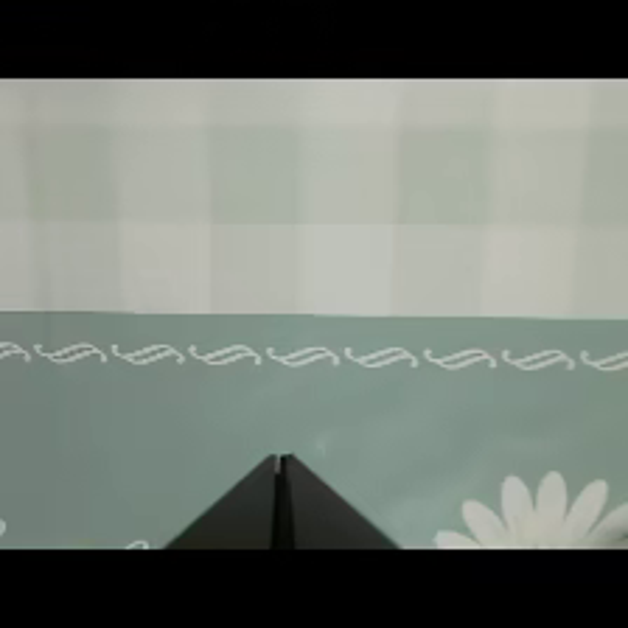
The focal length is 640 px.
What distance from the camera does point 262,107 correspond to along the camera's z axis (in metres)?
0.28

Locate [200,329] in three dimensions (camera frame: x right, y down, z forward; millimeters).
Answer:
(-34, -9, 303)

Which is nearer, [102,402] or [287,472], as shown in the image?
[287,472]

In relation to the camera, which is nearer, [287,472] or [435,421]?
[287,472]

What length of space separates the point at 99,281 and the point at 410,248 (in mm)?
144

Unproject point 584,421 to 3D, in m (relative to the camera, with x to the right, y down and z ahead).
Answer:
(0.148, 0.035, 0.306)

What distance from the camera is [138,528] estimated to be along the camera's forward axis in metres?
0.32

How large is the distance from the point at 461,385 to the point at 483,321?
0.106ft

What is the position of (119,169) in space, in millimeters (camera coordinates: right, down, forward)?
(-69, -80, 288)

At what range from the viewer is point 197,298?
0.30 meters

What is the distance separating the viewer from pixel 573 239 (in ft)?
0.95

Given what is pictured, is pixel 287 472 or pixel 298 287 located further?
pixel 298 287

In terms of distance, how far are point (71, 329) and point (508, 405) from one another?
210mm

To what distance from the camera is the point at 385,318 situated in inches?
11.79

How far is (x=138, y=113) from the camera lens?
0.28 m

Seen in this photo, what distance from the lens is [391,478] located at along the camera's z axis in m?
0.31

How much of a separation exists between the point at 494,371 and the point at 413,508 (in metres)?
0.08

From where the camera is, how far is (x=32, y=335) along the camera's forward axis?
0.30 metres

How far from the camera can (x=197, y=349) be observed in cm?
30.5

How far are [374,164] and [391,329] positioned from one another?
75mm

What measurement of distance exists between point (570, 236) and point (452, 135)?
0.07m
